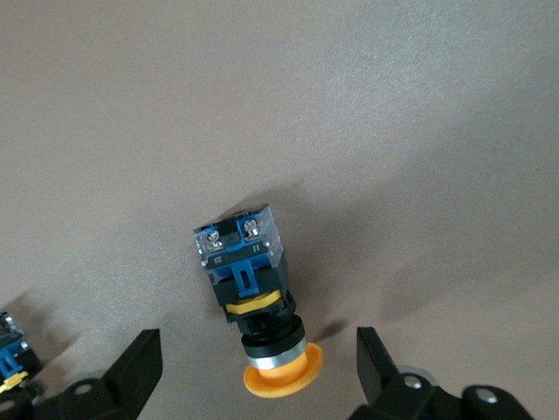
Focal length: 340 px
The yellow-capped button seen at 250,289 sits 1.5 inches from the gripper's fingertips.
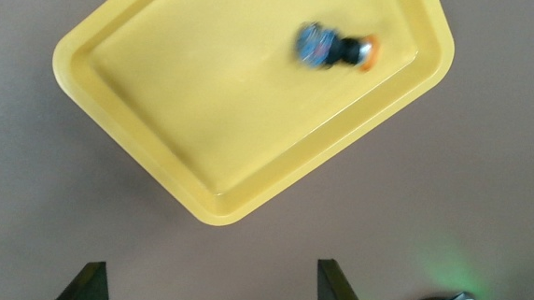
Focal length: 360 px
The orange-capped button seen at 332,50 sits 10.6 inches from the gripper's fingertips.
